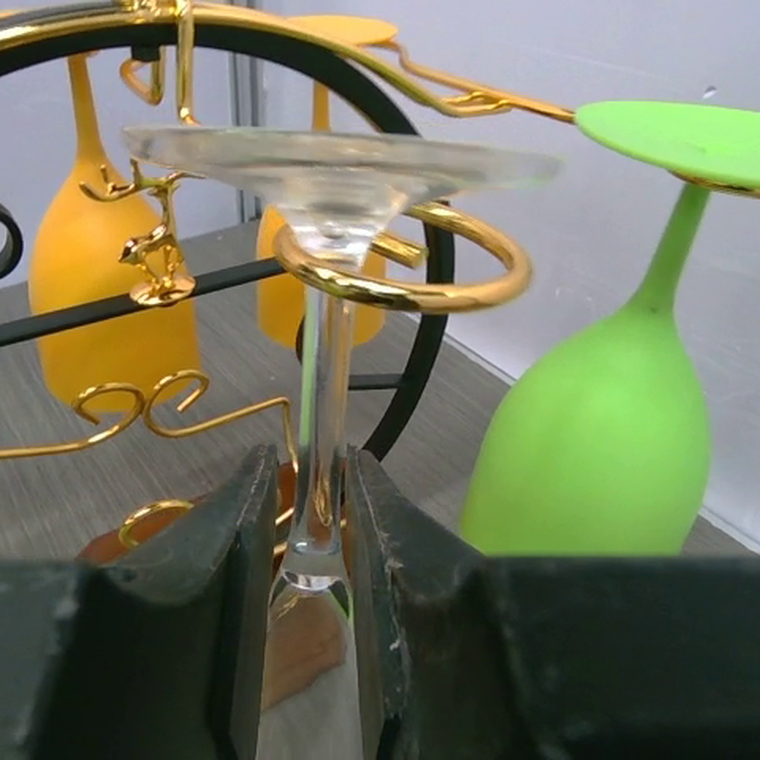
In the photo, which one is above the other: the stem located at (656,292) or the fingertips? the stem located at (656,292)
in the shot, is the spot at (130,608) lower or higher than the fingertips lower
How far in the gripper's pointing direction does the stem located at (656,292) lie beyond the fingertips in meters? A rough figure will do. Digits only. 0.06
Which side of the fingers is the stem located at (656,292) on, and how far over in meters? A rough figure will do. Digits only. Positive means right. 0.11
